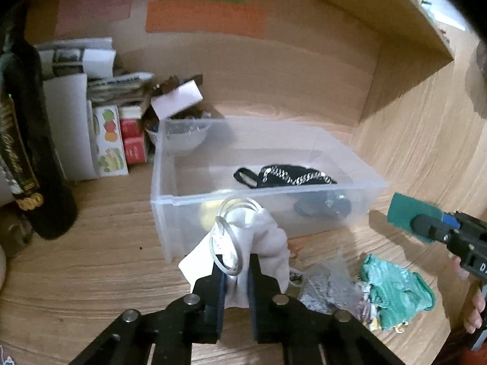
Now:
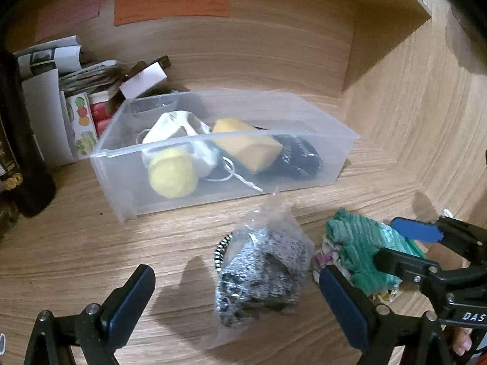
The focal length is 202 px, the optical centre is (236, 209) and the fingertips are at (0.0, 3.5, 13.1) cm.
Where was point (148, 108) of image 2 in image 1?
[181, 131]
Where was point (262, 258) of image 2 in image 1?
[325, 304]
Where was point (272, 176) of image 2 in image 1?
[312, 220]
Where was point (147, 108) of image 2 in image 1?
[180, 131]
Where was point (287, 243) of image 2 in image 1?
[340, 292]
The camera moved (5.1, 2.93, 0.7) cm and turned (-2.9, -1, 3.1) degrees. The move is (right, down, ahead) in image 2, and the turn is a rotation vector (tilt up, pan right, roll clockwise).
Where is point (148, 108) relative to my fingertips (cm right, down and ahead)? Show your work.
In image 1: (181, 131)
Lens distortion: too large to triangulate
Depth ≈ 24.0 cm
Right of the camera ≈ -12.4 cm
Down from the camera ≈ -14.3 cm
Offset = (right, down, depth) − fingertips = (-12.4, -14.3, 24.0) − (0.0, 3.5, 13.1) = (-12.4, -17.8, 10.9) cm
If I closed now, would that point be between the fingertips? no
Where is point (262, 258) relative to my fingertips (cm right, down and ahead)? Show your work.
In image 1: (325, 304)
Lens distortion: too large to triangulate
Depth ≈ 11.1 cm
Right of the camera = (x − centre x) × depth / focal length = (262 − 236) × 11.1 / 202 = 1.4 cm
Down from the camera = (y − centre y) × depth / focal length = (258 − 209) × 11.1 / 202 = 2.7 cm
Offset = (right, down, depth) − fingertips = (1.4, 2.7, 11.1) − (0.0, 3.5, 13.1) = (1.4, -0.8, -2.0) cm
If I closed now, would that point be between the fingertips? maybe
